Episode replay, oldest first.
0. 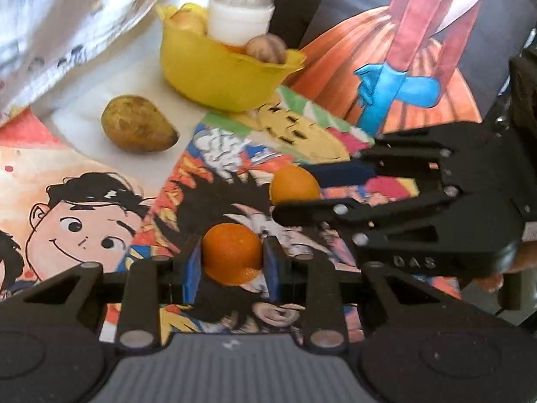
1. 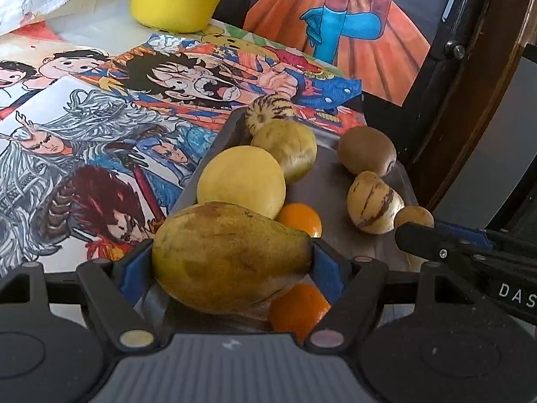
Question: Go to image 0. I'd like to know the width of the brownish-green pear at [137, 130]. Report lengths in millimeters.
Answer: about 65 mm

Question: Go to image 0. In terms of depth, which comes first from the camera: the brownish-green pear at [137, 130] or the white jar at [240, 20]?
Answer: the brownish-green pear

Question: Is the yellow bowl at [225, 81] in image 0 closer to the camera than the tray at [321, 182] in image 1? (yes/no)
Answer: no

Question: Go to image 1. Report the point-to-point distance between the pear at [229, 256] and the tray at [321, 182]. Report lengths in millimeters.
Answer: about 197 mm

